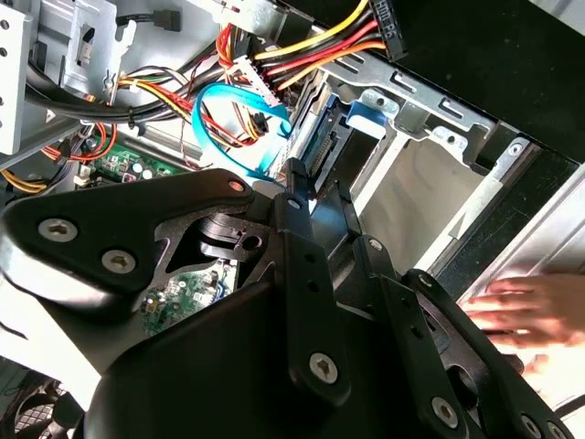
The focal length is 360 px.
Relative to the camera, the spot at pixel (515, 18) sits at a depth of 12.0 centimetres.
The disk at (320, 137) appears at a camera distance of 16.5 centimetres.
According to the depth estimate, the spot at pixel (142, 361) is 5.9 centimetres from the camera.
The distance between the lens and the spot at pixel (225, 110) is 30.2 centimetres.
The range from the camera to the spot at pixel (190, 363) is 6.2 centimetres.
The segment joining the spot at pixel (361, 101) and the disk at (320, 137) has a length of 2.5 centimetres.
